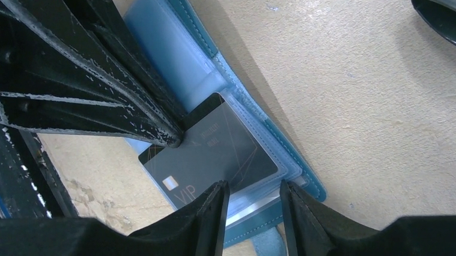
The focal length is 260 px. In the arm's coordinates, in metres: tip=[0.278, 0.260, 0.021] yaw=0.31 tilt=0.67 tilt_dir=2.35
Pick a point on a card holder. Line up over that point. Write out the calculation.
Card holder: pixel (179, 67)
Going straight down, the gripper lands at: (258, 190)
Offset right in the picture: about -0.044 m
Offset up in the picture: about 0.071 m
Picture right, in the arm's axes = (cos(yaw), sin(yaw)) = (cos(0.31), sin(0.31)) = (0.952, 0.305)
Picture up, in the arm's axes = (-sin(yaw), cos(yaw)) = (-0.305, 0.952)
Move = offset right * picture right + offset up * picture up = -0.044 * (0.952, 0.305) + 0.071 * (-0.305, 0.952) = (-0.064, 0.054) m
New position = tip + move = (0.278, 0.260) + (-0.064, 0.054) = (0.214, 0.314) m
Length of the move = sqrt((-0.064)^2 + 0.054^2) = 0.084 m
Lined up before the move (within 0.02 m)? 0.084 >= 0.02, so no
